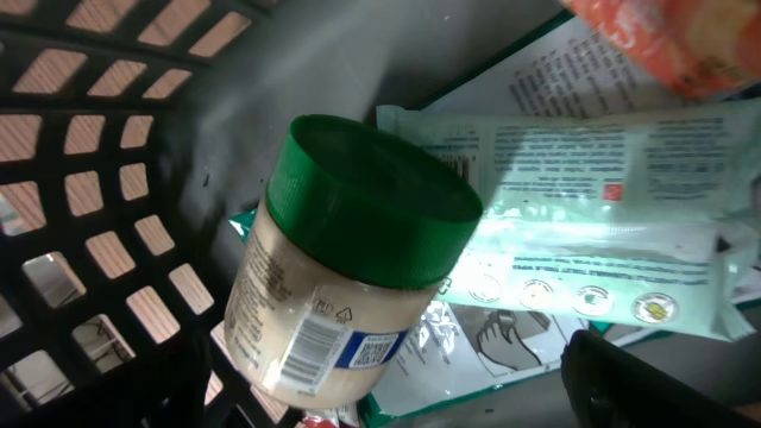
how much further does the gripper need to advance to be level with the green-lidded jar at 369,215
=> About 1.2 centimetres.
Determine the left-right offset of the green-lidded jar at 369,215 from the fingertips.
=> Left by 0.2 centimetres.
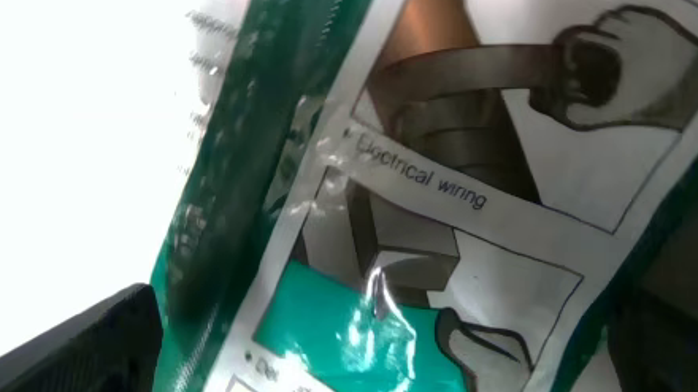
how much further does the gripper need to advance to be level with the teal packet at 538,13
=> About 2.0 centimetres.
Determine the left-right offset of the teal packet at 538,13 from the fingertips.
=> Right by 2.9 centimetres.
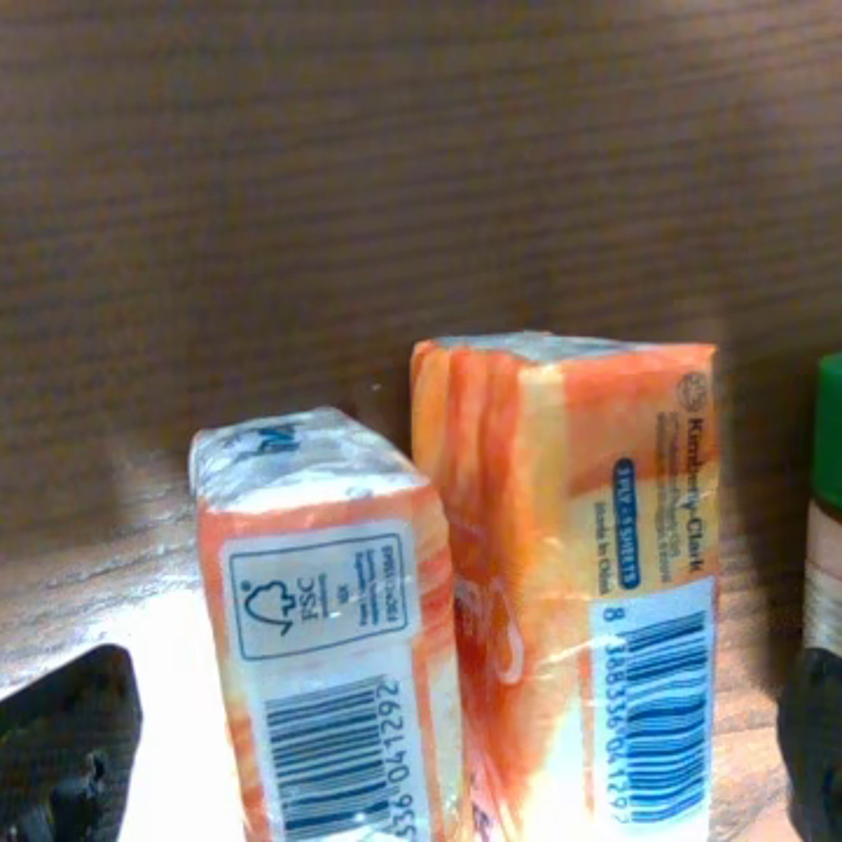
Determine the left-right offset of the orange-and-white box at 321,513 from the fingertips.
=> Left by 1.2 centimetres.
